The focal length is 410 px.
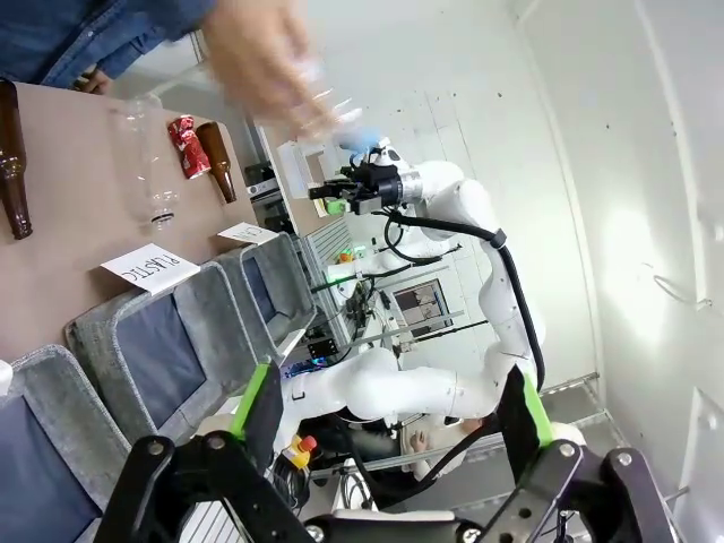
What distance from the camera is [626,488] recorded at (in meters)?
0.075

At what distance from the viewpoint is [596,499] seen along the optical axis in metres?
0.084

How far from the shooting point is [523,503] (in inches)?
2.93

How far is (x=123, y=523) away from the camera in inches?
2.64

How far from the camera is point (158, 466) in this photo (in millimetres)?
84

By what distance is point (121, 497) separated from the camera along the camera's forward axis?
7.4 centimetres

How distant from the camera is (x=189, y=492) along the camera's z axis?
0.294ft

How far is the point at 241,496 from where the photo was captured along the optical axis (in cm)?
8.1

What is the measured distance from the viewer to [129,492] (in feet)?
0.247
